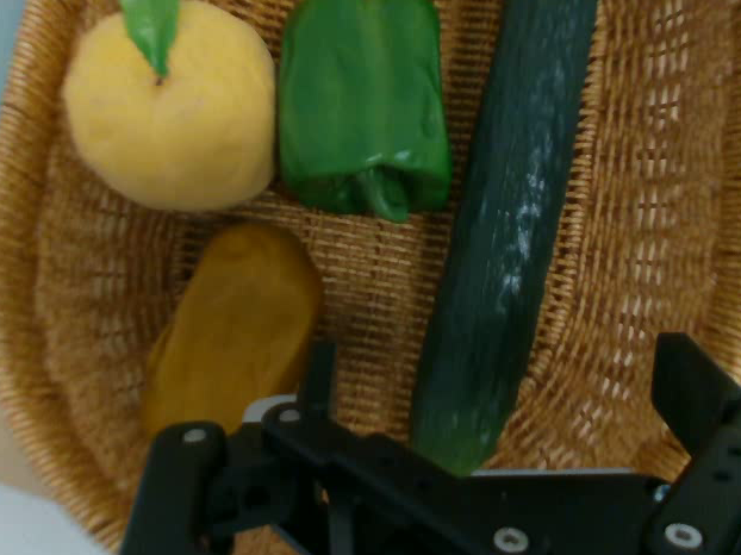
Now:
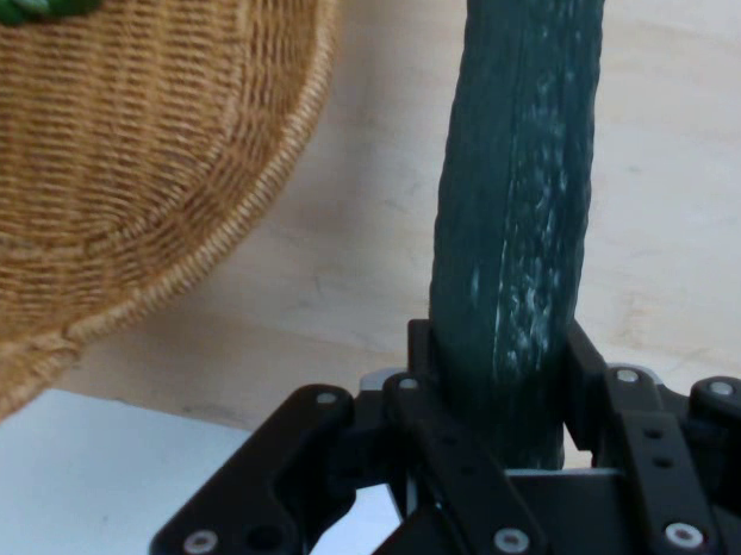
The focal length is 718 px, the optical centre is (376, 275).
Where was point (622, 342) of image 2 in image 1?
out of view
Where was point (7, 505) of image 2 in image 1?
out of view
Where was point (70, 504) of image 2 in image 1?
out of view
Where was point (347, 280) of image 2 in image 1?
hidden
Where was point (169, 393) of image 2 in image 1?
out of view
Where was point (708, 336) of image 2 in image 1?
out of view
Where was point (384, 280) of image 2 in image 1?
hidden
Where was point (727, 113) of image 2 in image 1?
out of view
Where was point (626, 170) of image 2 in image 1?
out of view
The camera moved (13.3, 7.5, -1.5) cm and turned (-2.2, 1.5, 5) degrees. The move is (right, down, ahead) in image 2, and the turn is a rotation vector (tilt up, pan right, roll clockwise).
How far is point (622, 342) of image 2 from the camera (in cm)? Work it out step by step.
In image 1: out of view, so can't triangulate
Estimated depth ≈ 31.0 cm
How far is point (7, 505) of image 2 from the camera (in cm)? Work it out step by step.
In image 1: out of view, so can't triangulate
Estimated depth ≈ 30.9 cm
